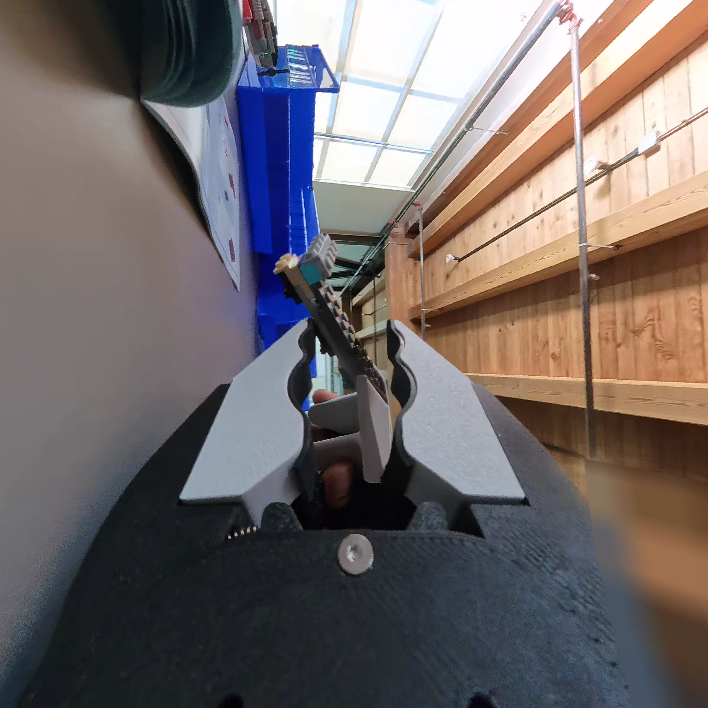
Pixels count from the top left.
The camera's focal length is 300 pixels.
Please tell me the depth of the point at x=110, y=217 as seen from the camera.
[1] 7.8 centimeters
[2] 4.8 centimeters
1

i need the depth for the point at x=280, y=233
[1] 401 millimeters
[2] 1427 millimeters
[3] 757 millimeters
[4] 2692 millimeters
1

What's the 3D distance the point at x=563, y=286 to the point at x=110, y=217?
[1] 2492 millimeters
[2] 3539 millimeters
2

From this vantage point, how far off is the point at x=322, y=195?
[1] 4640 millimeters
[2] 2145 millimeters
1

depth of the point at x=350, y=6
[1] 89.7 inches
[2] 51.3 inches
1

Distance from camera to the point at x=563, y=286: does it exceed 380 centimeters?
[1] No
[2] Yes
1

